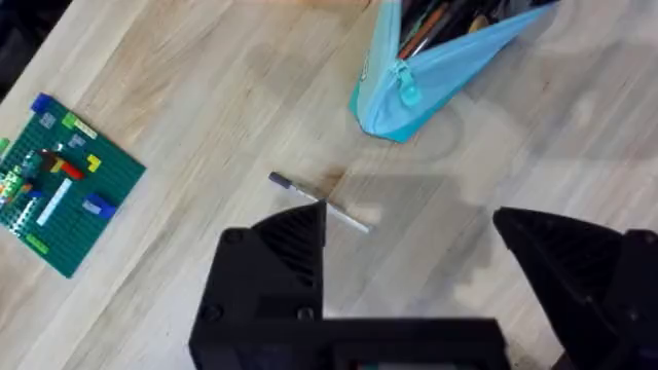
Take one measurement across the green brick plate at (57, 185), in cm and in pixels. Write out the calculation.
Physical span ≈ 15.9 cm
Edges: (18, 238), (93, 129)
Apparent span = √((93 - 18)² + (238 - 129)²) = 132 px
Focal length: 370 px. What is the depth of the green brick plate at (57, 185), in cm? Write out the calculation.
Distance from the camera = focal length · physical span / apparent span = 370 · 15.9 / 132 = 44.6 cm
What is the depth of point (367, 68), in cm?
37.8
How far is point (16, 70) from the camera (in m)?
1.408
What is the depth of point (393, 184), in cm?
41.0
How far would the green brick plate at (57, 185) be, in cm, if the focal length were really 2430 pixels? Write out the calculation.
Distance from the camera = focal length · physical span / apparent span = 2430 · 15.9 / 132 = 292.7 cm
